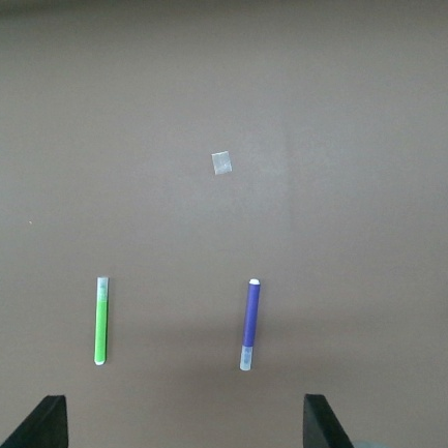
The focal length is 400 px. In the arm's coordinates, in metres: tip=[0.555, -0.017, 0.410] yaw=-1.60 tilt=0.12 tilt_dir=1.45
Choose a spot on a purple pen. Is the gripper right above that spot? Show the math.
Purple pen: at (255, 285)
Spot straight below the gripper: (238, 273)
Offset right in the image ≈ 0.022 m
Offset up in the image ≈ -0.016 m
Image right, in the arm's axes = (cos(yaw), sin(yaw)) = (cos(-1.60), sin(-1.60)) = (-0.029, -1.000)
Image up, in the arm's axes = (-sin(yaw), cos(yaw)) = (1.000, -0.029)
Move = offset right × image right + offset up × image up = 0.022 × (-0.029, -1.000) + (-0.016) × (1.000, -0.029) = (-0.017, -0.022) m
Goal = tip + move = (0.555, -0.017) + (-0.017, -0.022) = (0.538, -0.039) m
Length of the move = √((-0.017)² + (-0.022)²) = 0.028 m
Lined up (within 0.02 m)? 0.028 ≥ 0.02, so no
